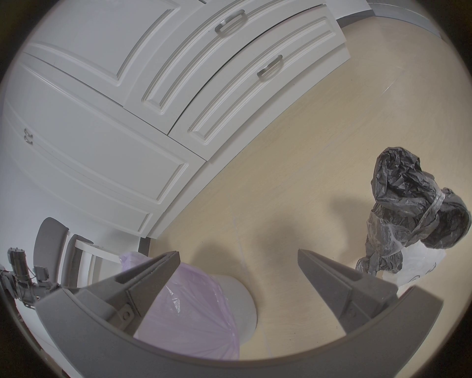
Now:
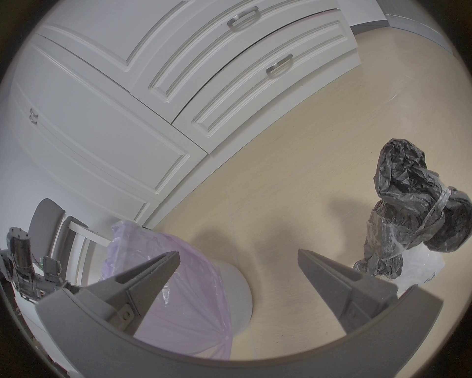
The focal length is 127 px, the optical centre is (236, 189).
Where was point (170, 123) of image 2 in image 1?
[166, 134]
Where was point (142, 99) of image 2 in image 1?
[136, 112]
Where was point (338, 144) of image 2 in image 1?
[334, 142]
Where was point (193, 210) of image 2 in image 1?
[196, 217]
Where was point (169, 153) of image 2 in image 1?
[168, 164]
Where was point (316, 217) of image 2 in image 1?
[318, 218]
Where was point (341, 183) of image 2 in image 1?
[340, 182]
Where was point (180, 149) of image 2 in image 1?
[178, 158]
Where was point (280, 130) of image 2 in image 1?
[276, 132]
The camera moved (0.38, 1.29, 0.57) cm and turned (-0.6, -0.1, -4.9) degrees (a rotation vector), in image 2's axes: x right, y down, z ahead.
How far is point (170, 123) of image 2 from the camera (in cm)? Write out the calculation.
In image 1: (166, 134)
Lens distortion: too large to triangulate
Depth ≈ 37.8 cm
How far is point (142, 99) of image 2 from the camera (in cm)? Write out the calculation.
In image 1: (136, 112)
Lens distortion: too large to triangulate
Depth ≈ 29.6 cm
